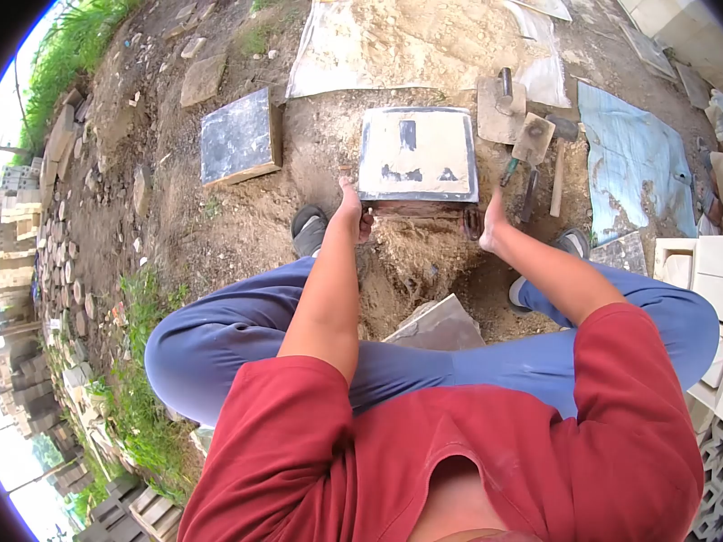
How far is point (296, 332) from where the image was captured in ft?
0.960

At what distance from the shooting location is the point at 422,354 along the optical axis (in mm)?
423

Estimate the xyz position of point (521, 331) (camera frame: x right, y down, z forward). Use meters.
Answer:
(0.429, 0.161, 0.649)

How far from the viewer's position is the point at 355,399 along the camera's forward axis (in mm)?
334

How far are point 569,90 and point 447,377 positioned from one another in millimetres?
917

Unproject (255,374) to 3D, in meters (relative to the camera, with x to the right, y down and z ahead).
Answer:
(-0.101, 0.095, 0.234)

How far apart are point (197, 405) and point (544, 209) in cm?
82.8

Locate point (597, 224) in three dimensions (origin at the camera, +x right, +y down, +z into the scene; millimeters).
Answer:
(657, -140, 566)

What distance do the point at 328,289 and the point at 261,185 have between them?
0.579 m

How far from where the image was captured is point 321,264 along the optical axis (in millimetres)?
390

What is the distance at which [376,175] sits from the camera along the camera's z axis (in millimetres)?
558

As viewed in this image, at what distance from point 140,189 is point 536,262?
1660 mm

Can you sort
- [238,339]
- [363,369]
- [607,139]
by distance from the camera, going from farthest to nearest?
1. [607,139]
2. [363,369]
3. [238,339]

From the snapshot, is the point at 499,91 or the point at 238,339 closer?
the point at 238,339

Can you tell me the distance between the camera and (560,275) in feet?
1.029

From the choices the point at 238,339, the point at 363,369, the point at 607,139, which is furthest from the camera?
the point at 607,139

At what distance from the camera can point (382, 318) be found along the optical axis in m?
0.731

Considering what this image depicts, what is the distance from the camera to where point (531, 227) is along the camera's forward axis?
627 millimetres

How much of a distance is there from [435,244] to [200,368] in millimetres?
565

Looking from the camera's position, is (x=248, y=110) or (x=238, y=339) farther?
(x=248, y=110)

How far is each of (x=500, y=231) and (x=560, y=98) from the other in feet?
1.849

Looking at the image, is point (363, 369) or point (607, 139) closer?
point (363, 369)

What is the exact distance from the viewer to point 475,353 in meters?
0.418
